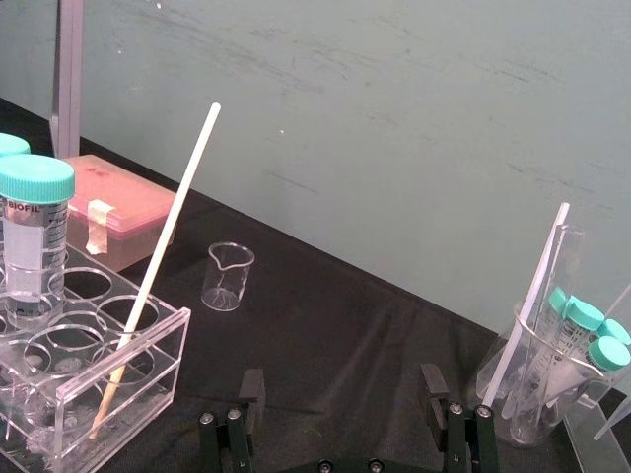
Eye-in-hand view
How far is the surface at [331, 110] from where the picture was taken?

71.4 cm.

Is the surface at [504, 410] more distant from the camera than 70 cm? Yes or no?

No.

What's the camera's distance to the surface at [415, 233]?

73.7 cm.

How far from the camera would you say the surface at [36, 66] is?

89.6 cm.

